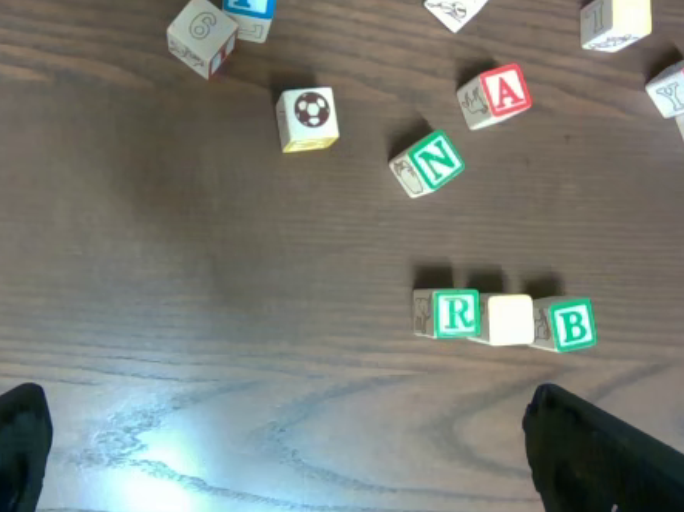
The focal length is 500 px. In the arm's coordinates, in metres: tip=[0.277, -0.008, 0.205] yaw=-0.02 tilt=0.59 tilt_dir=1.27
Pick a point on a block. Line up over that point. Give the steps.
Block: pixel (616, 19)
Spot straight below the gripper: (215, 329)
Error right in the image ~ 0.260 m
Error up in the image ~ 0.208 m
Image right, in the arm's axes = (cos(yaw), sin(yaw)) = (cos(-0.02), sin(-0.02)) = (1.000, -0.020)
Image up, in the arm's axes = (-sin(yaw), cos(yaw)) = (0.020, 1.000)
Move = error right * image right + error up * image up = 0.260 * (1.000, -0.020) + 0.208 * (0.020, 1.000) = (0.264, 0.203) m
New position = tip + move = (0.277, -0.008) + (0.264, 0.203) = (0.541, 0.195) m
Distance to move = sqrt(0.264**2 + 0.203**2) = 0.333 m
Lined up to begin with (within 0.02 m)? 0.333 >= 0.02, so no
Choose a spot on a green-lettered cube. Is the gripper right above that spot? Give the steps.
Green-lettered cube: pixel (445, 307)
Spot straight below the gripper: (215, 329)
Error right in the image ~ 0.135 m
Error up in the image ~ 0.016 m
Image right, in the arm's axes = (cos(yaw), sin(yaw)) = (cos(-0.02), sin(-0.02)) = (1.000, -0.020)
Image up, in the arm's axes = (-sin(yaw), cos(yaw)) = (0.020, 1.000)
Move = error right * image right + error up * image up = 0.135 * (1.000, -0.020) + 0.016 * (0.020, 1.000) = (0.135, 0.013) m
New position = tip + move = (0.277, -0.008) + (0.135, 0.013) = (0.412, 0.005) m
Distance to move = sqrt(0.135**2 + 0.013**2) = 0.136 m
Lined up (within 0.02 m)? 0.136 >= 0.02, so no
